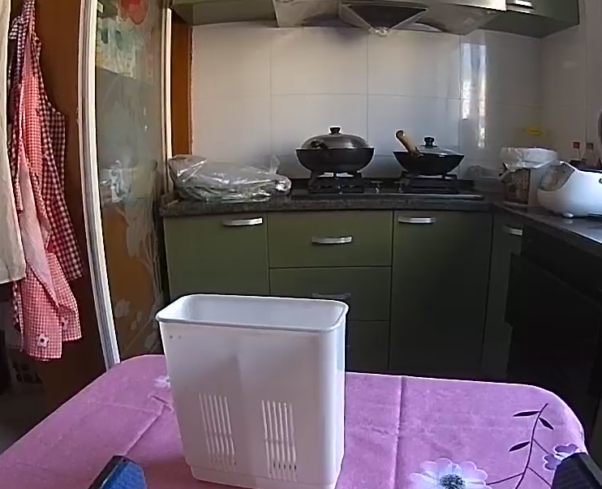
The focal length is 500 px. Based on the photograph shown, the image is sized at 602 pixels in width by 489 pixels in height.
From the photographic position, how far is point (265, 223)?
6.196 ft

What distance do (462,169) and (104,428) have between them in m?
2.170

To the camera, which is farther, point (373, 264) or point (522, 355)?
point (373, 264)

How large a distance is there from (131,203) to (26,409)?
1.073m

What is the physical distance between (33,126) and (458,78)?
190.3 cm

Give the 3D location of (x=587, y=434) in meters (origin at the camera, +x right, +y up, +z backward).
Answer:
(0.749, -0.474, -1.079)

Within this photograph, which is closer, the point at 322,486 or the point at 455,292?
the point at 322,486

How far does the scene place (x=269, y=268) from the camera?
1927 mm

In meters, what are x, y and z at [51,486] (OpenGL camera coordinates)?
(-0.243, -0.217, -0.391)

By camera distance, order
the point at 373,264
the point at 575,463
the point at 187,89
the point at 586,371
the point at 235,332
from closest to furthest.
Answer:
the point at 575,463
the point at 235,332
the point at 586,371
the point at 373,264
the point at 187,89

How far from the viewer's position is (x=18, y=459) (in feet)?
1.408

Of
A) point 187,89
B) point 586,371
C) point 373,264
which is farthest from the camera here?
point 187,89

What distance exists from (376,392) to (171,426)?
9.40 inches

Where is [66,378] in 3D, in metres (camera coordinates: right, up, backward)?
(-0.741, -0.390, -1.403)

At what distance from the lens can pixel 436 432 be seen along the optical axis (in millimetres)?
469

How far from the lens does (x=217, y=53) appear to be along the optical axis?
229.1 cm

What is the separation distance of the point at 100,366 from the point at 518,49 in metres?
2.343

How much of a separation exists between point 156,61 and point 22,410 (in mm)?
1566

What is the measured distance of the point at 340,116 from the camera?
233.2 centimetres

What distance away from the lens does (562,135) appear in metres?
2.107

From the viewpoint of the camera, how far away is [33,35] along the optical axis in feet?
4.052

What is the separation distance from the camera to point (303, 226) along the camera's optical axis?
1889mm
